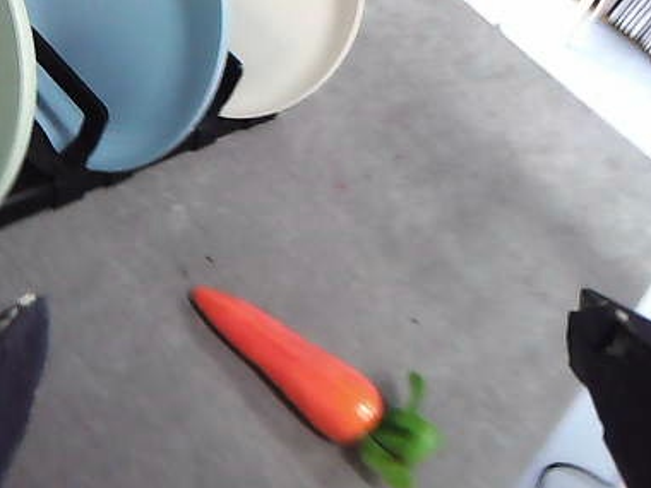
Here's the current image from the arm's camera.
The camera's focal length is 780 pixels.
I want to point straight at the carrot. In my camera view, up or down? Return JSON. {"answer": "down"}
